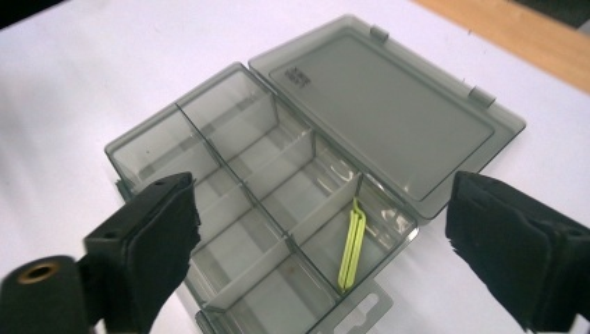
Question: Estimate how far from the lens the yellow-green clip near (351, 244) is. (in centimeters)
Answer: 21.3 centimeters

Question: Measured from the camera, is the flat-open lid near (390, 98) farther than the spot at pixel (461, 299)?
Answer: yes

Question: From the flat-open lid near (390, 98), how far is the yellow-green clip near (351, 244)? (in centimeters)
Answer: 13.6 centimeters

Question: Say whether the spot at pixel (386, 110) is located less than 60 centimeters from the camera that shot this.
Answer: yes

